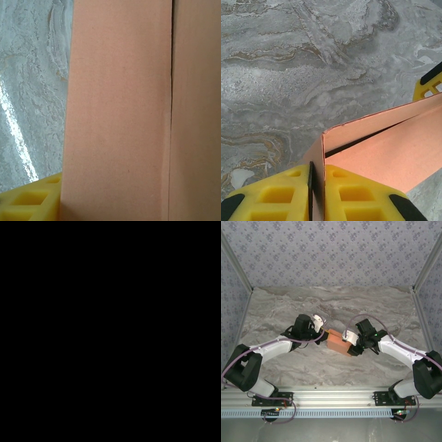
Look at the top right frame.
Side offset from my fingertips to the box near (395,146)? About 0.051 m to the right.
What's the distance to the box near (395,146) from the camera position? Somewhere near 0.124 m.
